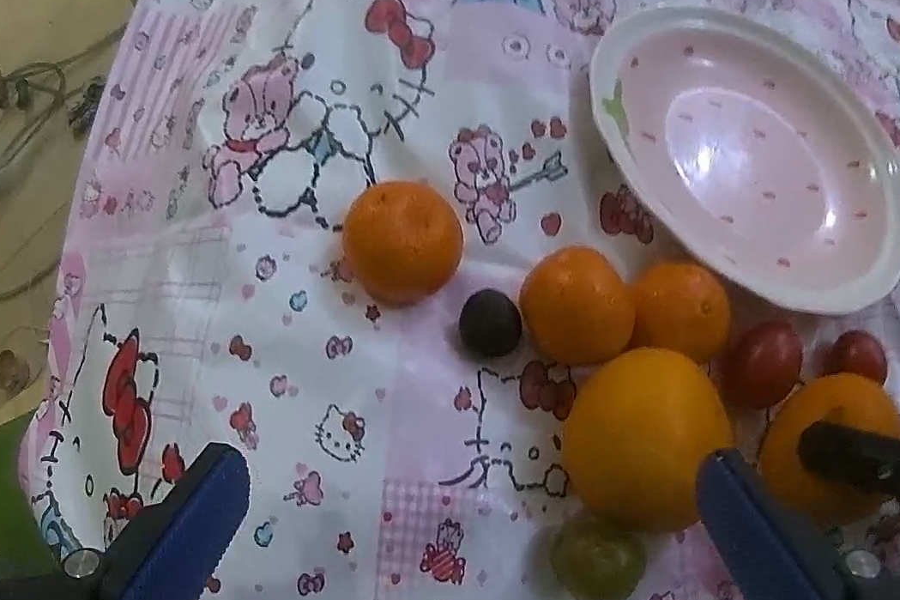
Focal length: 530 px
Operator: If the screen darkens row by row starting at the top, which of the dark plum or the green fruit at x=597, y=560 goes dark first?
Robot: The dark plum.
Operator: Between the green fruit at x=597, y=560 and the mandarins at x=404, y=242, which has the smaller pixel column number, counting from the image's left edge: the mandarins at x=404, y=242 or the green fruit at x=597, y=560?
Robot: The mandarins.
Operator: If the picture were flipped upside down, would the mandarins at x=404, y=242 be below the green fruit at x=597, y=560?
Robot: Yes.
